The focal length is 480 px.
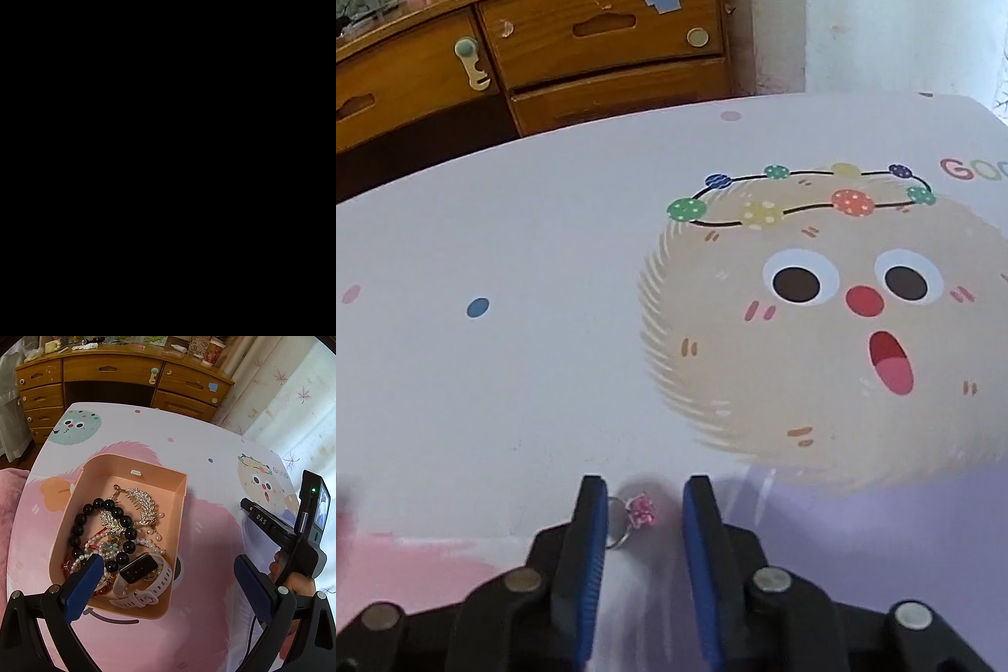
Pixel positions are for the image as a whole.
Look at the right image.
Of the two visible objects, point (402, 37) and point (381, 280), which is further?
point (402, 37)

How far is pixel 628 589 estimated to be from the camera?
0.12 m

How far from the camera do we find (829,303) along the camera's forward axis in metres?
0.17

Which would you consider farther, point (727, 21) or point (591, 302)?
point (727, 21)

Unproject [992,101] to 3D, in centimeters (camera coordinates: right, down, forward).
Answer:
(23.8, -17.7, 25.8)

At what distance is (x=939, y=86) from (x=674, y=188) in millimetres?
276

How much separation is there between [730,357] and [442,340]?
0.380ft

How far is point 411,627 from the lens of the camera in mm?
61

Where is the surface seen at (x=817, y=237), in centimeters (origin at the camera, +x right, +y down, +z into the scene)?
(6.1, -4.1, 18.8)

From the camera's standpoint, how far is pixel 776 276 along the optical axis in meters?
0.18

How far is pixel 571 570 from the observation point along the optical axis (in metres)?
0.08

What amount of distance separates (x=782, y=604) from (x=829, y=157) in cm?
21.8

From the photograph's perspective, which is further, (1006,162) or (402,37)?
(402,37)

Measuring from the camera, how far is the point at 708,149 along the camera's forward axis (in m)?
0.24

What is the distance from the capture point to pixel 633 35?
576 mm

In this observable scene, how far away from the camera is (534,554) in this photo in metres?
0.09

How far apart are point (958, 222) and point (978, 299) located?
0.158ft
